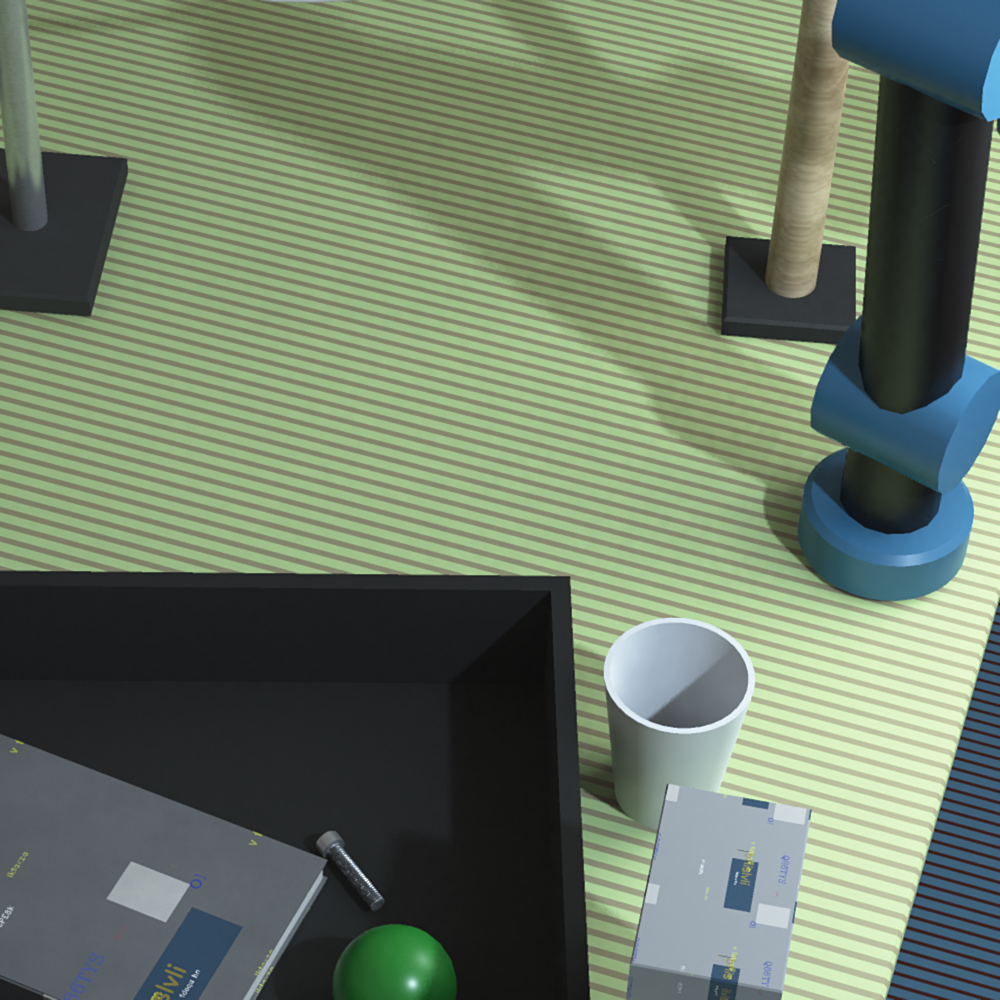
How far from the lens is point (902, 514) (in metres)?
1.534

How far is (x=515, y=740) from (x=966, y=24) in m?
0.439

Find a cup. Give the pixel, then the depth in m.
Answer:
[673,694], 1.455 m

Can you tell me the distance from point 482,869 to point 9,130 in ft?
1.734

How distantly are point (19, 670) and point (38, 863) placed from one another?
0.128m

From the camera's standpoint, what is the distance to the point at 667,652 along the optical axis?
1437 mm

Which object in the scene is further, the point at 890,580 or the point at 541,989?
the point at 890,580

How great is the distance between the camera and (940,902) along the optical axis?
220.7 cm

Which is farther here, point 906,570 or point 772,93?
point 772,93

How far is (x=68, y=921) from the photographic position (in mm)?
1377

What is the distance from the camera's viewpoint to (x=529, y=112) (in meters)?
1.832

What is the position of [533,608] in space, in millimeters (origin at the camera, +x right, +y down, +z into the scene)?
(17, 54, 1465)

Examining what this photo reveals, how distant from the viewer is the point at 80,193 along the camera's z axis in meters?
1.741

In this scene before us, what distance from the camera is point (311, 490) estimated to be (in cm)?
160.0

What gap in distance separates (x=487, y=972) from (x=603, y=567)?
269 mm

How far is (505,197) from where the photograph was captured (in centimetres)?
177.5

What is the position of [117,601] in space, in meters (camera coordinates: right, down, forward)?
(-0.189, 0.050, 1.455)

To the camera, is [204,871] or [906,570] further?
[906,570]
